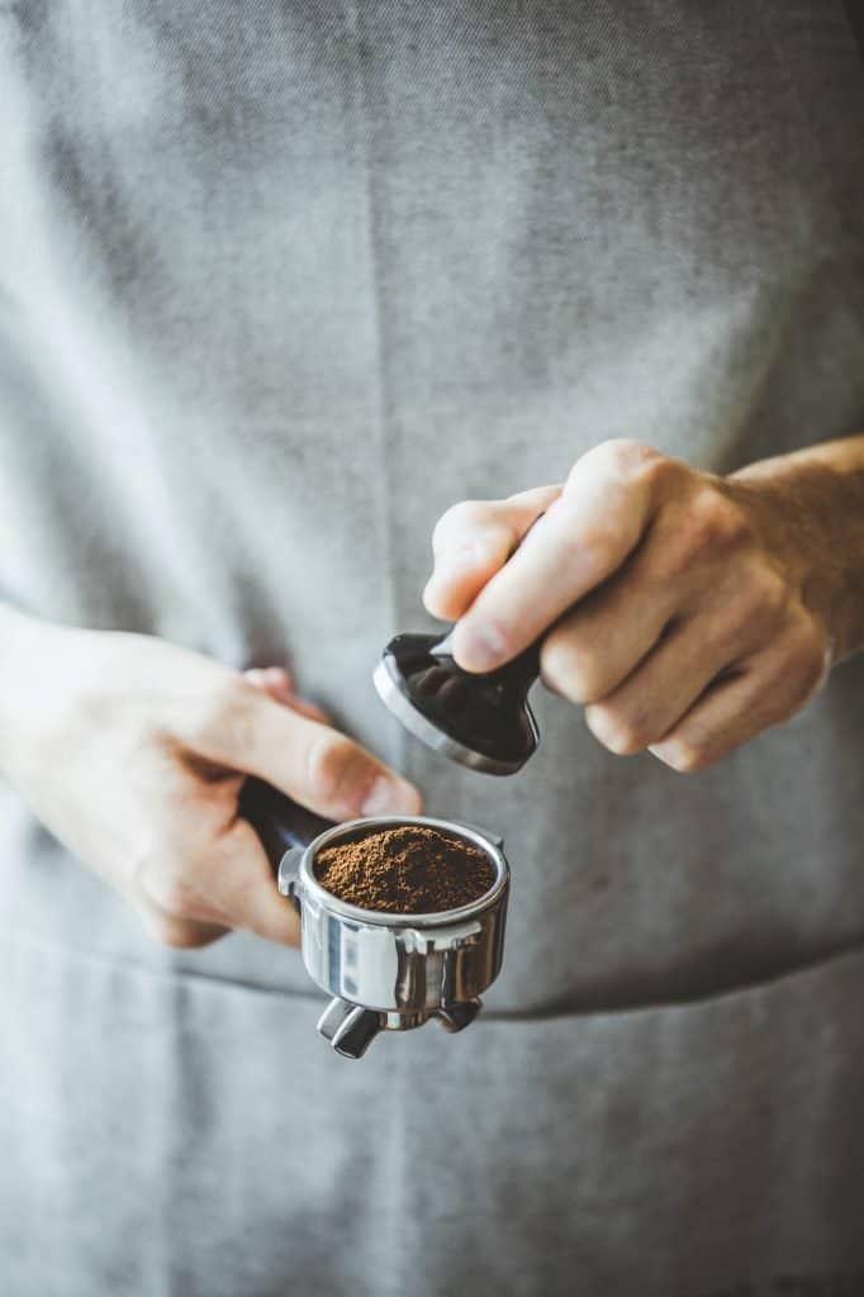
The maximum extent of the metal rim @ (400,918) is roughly 6.7 cm.
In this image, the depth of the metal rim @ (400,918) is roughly 52.1 cm.
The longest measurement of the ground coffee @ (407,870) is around 5.9 cm.
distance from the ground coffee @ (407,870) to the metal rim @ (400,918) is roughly 2.9 cm
